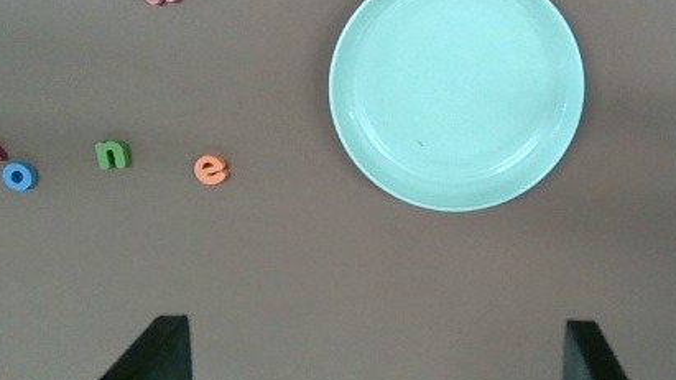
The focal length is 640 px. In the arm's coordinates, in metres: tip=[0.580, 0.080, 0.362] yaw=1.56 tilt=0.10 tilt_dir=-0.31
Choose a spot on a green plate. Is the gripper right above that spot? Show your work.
Green plate: at (454, 83)
Spot straight below the gripper: (420, 83)
Gap right in the image ≈ 0.028 m
Gap up in the image ≈ 0.000 m
Image right, in the arm's axes = (cos(yaw), sin(yaw)) = (cos(1.56), sin(1.56)) = (0.011, 1.000)
Image up, in the arm's axes = (-sin(yaw), cos(yaw)) = (-1.000, 0.011)
Move = gap right · image right + gap up · image up = 0.028 · (0.011, 1.000) + 0.000 · (-1.000, 0.011) = (0.000, 0.028) m
New position = tip + move = (0.580, 0.080) + (0.000, 0.028) = (0.580, 0.108) m
Length of the move = √(0.000² + 0.028²) = 0.028 m
Lined up (within 0.02 m)? 0.028 ≥ 0.02, so no
